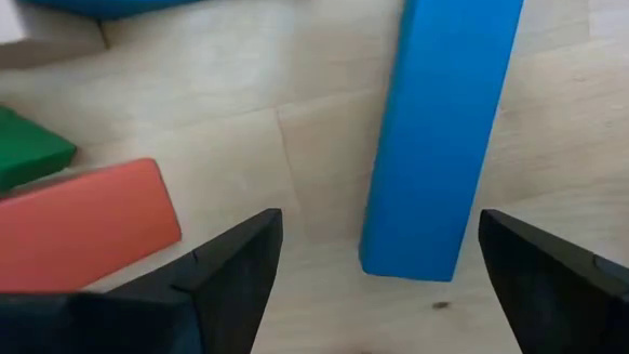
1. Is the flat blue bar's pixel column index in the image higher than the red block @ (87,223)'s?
yes
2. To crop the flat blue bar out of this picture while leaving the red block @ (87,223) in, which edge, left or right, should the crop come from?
right
